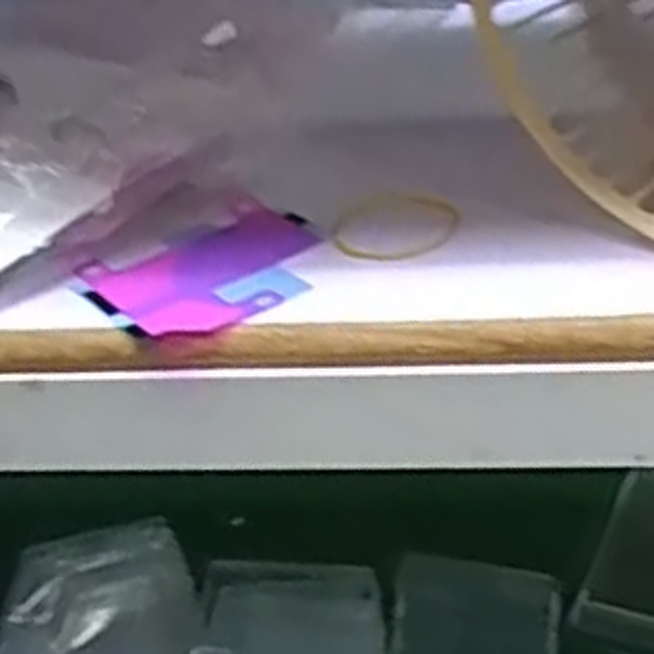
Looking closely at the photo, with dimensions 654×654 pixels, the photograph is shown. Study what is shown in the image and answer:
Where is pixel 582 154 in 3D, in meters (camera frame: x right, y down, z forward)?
(0.085, -0.057, 0.412)

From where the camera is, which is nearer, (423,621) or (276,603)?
(276,603)

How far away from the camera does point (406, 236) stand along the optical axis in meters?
0.416

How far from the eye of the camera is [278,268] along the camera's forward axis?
15.77 inches

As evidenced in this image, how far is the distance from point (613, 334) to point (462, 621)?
22.9 centimetres

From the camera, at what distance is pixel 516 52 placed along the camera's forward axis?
16.00 inches

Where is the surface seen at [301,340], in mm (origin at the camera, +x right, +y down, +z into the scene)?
(-8, 4, 373)

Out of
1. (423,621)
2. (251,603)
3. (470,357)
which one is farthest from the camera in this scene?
(423,621)

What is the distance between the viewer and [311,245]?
0.413 metres

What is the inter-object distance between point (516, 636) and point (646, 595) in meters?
0.113

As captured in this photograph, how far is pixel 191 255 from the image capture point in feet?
1.368

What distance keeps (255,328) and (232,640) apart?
17.6cm

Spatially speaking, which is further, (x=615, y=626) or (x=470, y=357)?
(x=615, y=626)

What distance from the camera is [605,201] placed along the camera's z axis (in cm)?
40.1

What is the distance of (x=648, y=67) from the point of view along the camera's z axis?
1.332 ft

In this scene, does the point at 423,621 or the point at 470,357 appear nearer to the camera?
the point at 470,357

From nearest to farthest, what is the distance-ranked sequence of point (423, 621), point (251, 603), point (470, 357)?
point (470, 357)
point (251, 603)
point (423, 621)

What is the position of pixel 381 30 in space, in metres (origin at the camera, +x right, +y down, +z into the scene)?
(0.020, -0.107, 0.445)

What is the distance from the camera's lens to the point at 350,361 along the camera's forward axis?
37.5 centimetres

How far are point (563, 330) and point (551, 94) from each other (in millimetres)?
86

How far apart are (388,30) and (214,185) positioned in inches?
3.30

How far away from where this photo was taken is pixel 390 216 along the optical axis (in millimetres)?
426

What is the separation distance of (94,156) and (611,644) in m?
0.330
